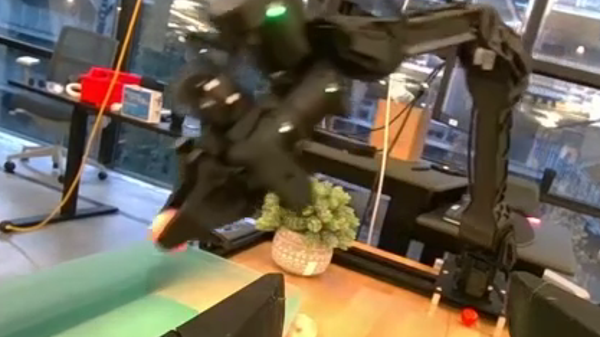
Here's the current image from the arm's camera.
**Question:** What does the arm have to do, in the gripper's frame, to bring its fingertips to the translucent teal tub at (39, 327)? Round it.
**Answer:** Left 28cm, then down 17cm, then forward 25cm.

